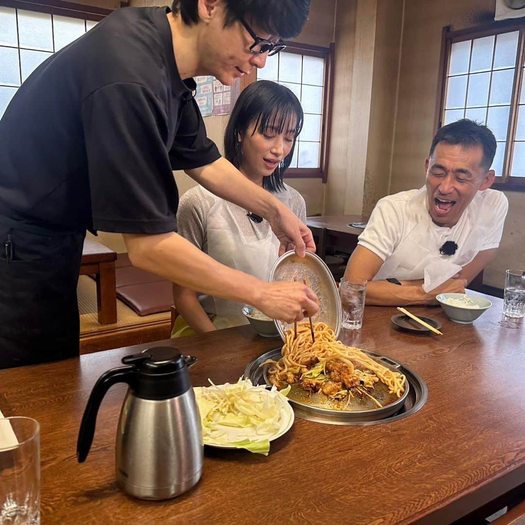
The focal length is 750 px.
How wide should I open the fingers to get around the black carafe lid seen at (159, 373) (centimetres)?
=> 10.4 cm.
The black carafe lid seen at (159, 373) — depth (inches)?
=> 42.6 in.
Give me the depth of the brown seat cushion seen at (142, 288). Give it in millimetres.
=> 3411 mm.
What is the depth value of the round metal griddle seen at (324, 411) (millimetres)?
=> 1330 mm.
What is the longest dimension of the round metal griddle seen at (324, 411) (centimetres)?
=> 33.0 cm.
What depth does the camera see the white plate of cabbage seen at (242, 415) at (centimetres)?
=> 127.3 cm.
